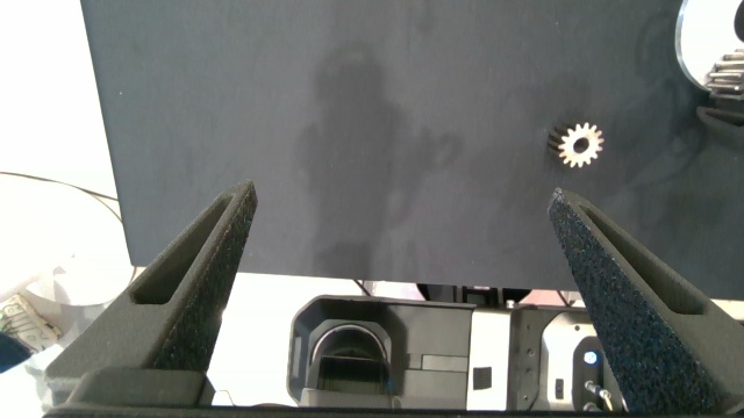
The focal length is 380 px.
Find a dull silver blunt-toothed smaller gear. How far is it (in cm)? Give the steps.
Location: (574, 143)
Endpoints: (574, 128), (578, 166)
Apparent size = √((578 - 574)² + (166 - 128)²) = 38 px
Actual size ≈ 3.7 cm
Depth = focal length · actual size / apparent size = 380 · 3.7 / 38 = 37.0 cm
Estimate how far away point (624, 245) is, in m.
0.097
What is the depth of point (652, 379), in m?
0.078
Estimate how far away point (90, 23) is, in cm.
32.6
